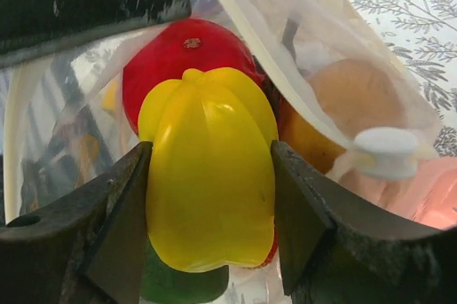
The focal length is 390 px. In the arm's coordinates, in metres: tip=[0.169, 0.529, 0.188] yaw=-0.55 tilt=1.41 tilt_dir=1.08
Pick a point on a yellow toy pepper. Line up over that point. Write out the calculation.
Yellow toy pepper: at (208, 152)
Spot straight below the gripper: (211, 150)
Gap right in the image ≈ 0.007 m
Gap up in the image ≈ -0.011 m
Image right, in the arm's axes = (cos(yaw), sin(yaw)) = (cos(-0.55), sin(-0.55)) = (0.853, -0.523)
Image up, in the arm's axes = (-sin(yaw), cos(yaw)) = (0.523, 0.853)
Move = gap right × image right + gap up × image up = 0.007 × (0.853, -0.523) + (-0.011) × (0.523, 0.853) = (0.000, -0.013) m
Goal = tip + move = (0.169, 0.529) + (0.000, -0.013) = (0.169, 0.516) m
Distance to move = √(0.000² + (-0.013)²) = 0.013 m
Lined up before moving (within 0.02 m)? 0.013 < 0.02, so yes
